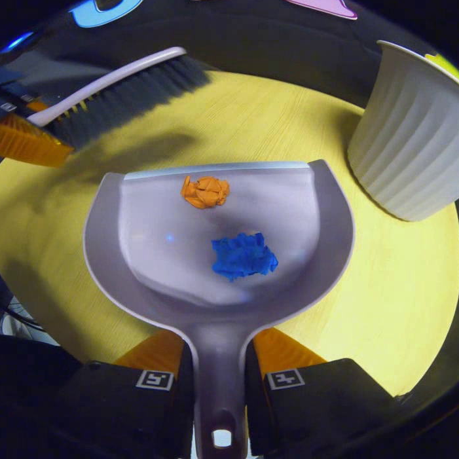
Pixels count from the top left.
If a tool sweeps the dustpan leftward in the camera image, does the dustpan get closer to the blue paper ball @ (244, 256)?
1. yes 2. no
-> 2. no
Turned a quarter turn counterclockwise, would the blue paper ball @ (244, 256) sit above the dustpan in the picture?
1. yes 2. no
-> 1. yes
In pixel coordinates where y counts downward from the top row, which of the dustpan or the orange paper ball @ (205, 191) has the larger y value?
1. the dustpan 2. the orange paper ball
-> 1. the dustpan
